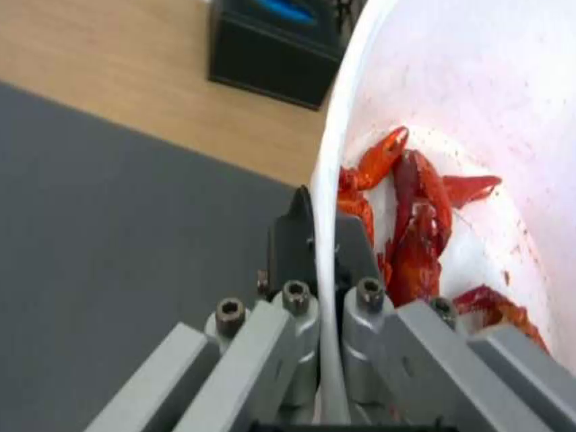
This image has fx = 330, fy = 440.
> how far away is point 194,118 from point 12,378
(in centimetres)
Looks like 31.4 cm.
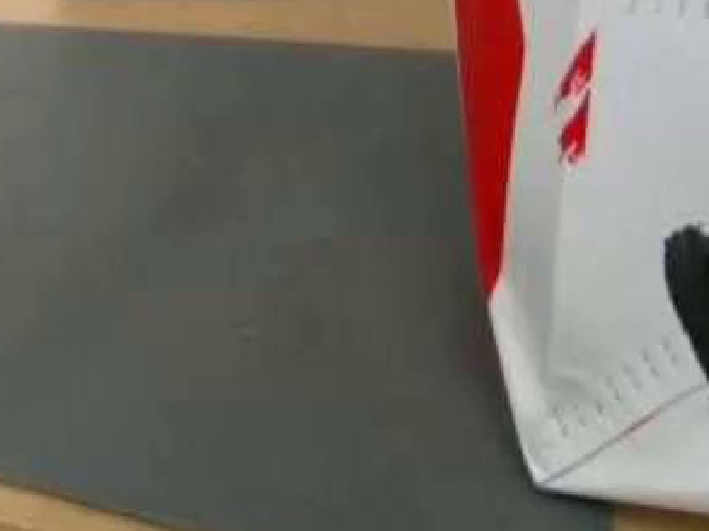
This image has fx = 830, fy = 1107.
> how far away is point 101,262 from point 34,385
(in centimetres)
Looks like 7.5 cm.
